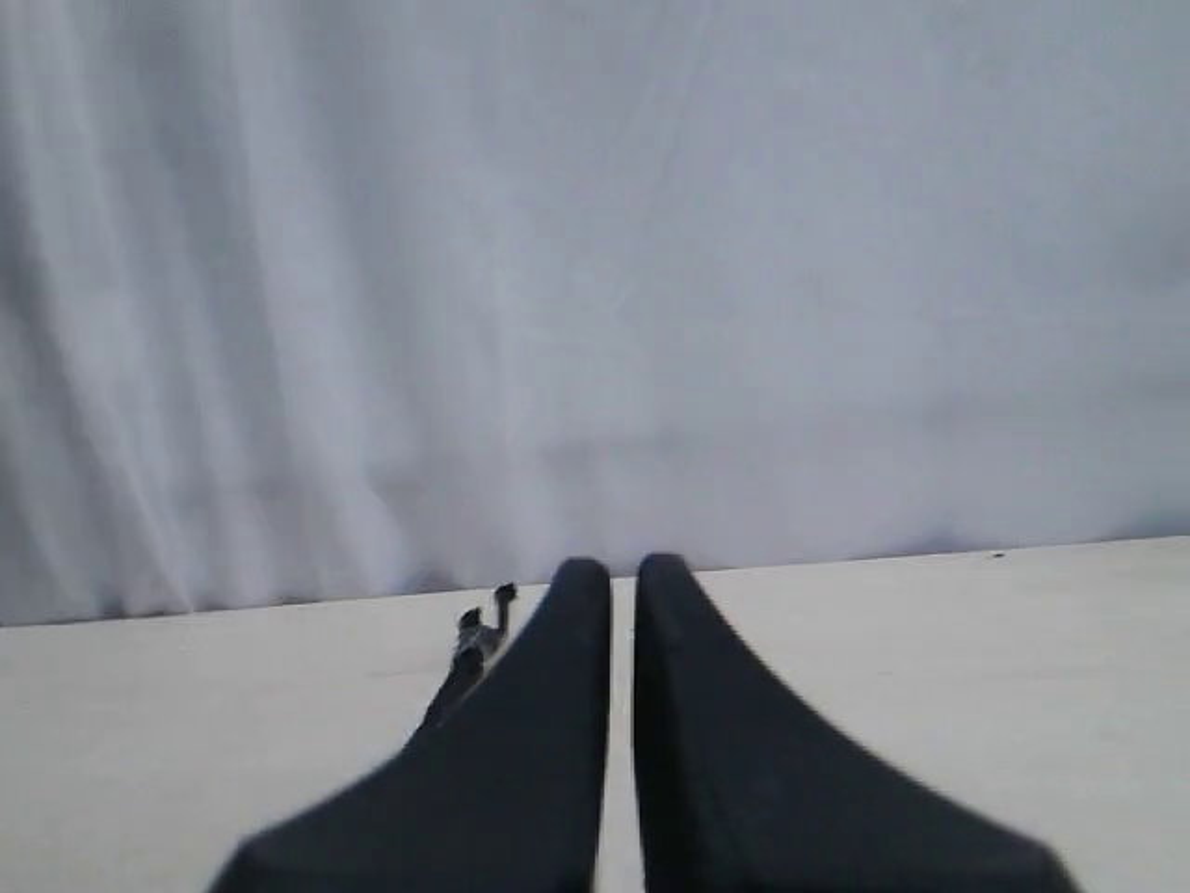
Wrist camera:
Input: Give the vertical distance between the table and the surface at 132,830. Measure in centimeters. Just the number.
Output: 0.0
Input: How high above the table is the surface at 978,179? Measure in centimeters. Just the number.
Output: 28.1
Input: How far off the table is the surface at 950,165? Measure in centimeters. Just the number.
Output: 29.3
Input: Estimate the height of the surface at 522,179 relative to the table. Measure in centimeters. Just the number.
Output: 33.2
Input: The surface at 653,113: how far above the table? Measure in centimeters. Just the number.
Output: 36.0
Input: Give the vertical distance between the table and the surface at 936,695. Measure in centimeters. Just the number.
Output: 0.0
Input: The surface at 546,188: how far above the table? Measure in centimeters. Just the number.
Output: 32.2
